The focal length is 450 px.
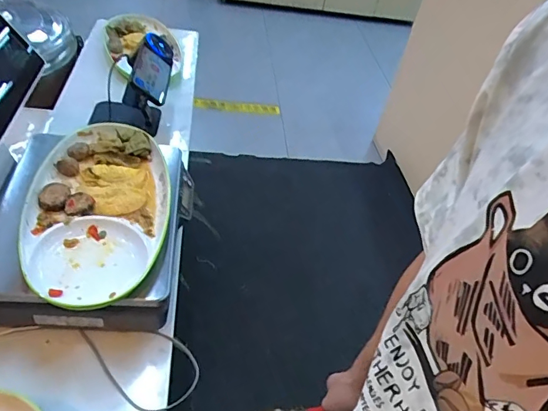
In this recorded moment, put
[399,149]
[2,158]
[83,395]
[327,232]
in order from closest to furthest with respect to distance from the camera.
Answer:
[83,395] < [2,158] < [327,232] < [399,149]

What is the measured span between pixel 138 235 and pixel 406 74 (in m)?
1.689

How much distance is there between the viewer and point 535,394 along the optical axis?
0.641 feet

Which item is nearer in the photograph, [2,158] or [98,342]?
[98,342]

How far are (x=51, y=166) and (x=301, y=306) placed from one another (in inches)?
50.03

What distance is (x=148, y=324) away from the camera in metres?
0.625

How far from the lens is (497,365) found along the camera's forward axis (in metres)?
0.211

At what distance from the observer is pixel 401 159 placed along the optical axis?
222.9 cm

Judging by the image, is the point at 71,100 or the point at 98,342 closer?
the point at 98,342

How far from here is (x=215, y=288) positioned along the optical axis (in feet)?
5.372

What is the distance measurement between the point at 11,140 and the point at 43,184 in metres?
0.418

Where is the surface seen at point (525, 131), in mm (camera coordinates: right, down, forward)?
(137, -40, 249)

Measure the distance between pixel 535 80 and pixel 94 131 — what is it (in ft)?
2.186

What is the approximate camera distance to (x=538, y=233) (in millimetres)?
207

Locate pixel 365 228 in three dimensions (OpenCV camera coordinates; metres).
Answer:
(0.395, 0.101, 1.975)

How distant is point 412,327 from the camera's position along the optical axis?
0.281m

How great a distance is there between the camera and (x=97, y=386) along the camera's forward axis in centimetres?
58.7

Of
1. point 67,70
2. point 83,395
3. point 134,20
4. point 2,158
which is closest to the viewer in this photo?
point 83,395

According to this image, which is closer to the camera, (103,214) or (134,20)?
(103,214)

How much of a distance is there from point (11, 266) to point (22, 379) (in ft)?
0.550

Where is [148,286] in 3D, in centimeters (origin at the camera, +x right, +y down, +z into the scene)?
(-16.4, 10.6, 59.0)

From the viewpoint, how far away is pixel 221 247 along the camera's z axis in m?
1.622

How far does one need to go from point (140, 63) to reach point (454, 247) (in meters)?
0.750
